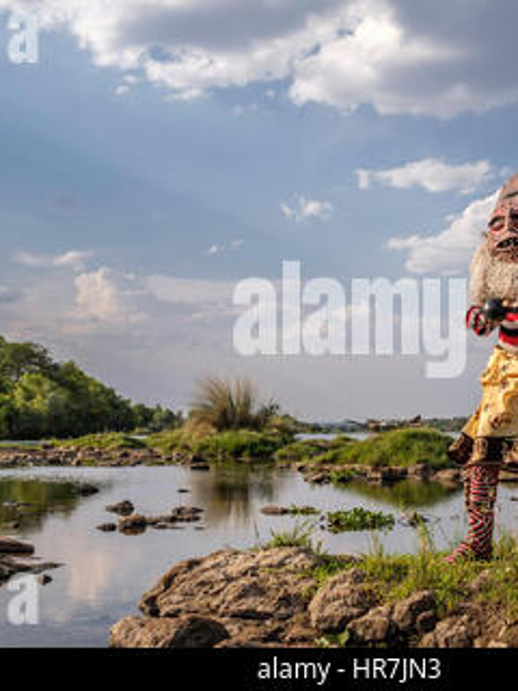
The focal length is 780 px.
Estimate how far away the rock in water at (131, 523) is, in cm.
844.1
